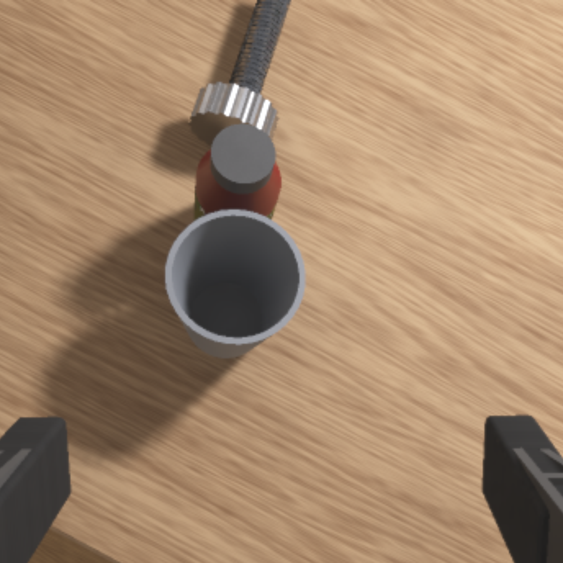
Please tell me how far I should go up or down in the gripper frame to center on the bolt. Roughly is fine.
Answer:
77 millimetres up
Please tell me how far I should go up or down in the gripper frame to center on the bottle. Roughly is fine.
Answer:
31 millimetres up
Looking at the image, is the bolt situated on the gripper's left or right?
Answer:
left
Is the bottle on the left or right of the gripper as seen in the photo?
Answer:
left
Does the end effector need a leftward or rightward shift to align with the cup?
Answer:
left
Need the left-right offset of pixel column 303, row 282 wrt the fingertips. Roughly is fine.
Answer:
3 millimetres to the right
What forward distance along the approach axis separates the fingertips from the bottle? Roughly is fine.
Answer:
~243 millimetres
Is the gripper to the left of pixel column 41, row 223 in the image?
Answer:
nope
